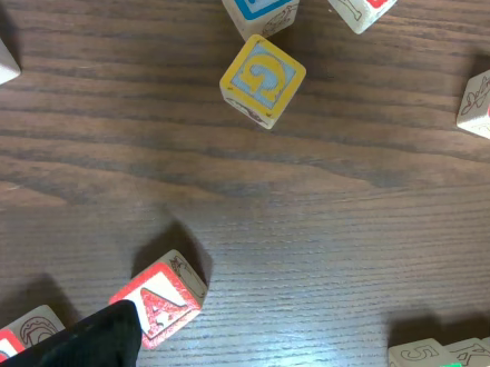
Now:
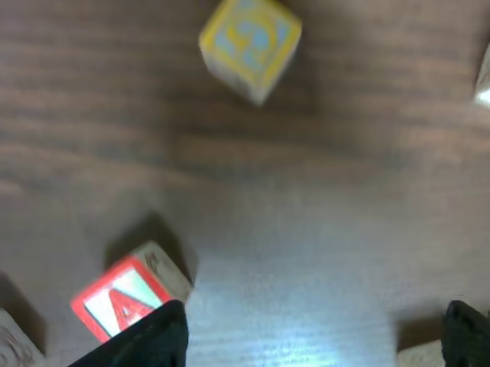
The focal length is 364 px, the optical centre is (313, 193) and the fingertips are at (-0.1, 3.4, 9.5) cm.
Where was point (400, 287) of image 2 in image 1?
[389, 290]
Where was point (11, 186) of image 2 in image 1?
[54, 198]
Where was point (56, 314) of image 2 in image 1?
[91, 309]
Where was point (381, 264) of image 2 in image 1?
[373, 270]
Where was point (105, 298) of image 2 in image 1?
[137, 296]
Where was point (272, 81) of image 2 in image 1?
[279, 114]
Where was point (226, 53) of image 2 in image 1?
[241, 92]
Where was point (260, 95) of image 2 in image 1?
[269, 125]
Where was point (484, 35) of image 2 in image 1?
[466, 72]
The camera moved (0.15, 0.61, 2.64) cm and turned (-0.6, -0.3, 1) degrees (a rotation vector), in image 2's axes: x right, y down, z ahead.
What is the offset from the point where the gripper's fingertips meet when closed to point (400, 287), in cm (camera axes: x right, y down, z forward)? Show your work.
Same point in image 1: (389, 290)
Lens distortion: small
With the camera's turn undone = (389, 290) rotated by (0.6, 0.3, -1) degrees = (392, 285)
Disparity in x = 392 - 400 = -8 px, too small to triangulate
Estimated depth ≈ 18.7 cm
Right of the camera = (x - centre x) * depth / focal length = (400 - 313) * 18.7 / 364 = 4.5 cm
Down from the camera = (y - centre y) * depth / focal length = (287 - 193) * 18.7 / 364 = 4.8 cm
Offset = (right, down, depth) - fingertips = (4.5, 4.8, 18.7) - (-0.1, 3.4, 9.5) = (4.6, 1.4, 9.2) cm
Between the fingers? no
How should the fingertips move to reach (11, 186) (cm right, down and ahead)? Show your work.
Same point in image 1: (54, 198)
Lens distortion: small
With the camera's turn undone = (54, 198) rotated by (0.6, 0.3, -1) degrees = (57, 199)
Disparity in x = 57 - 11 = 46 px
Pixels from centre = 57 - 313 = -256 px
Depth = (focal length * move right - pixels from centre * move ahead) / disparity = (364 * 0.15 - (-256) * 2.64) / 46 = (54.6 - (-675.84)) / 46 = 730.44 / 46 = 15.9 cm
Right of the camera ≈ -13.4 cm
Down from the camera ≈ -0.3 cm
Offset = (right, down, depth) - fingertips = (-13.4, -0.3, 15.9) - (-0.1, 3.4, 9.5) = (-13.3, -3.7, 6.4) cm
Between the fingers? no
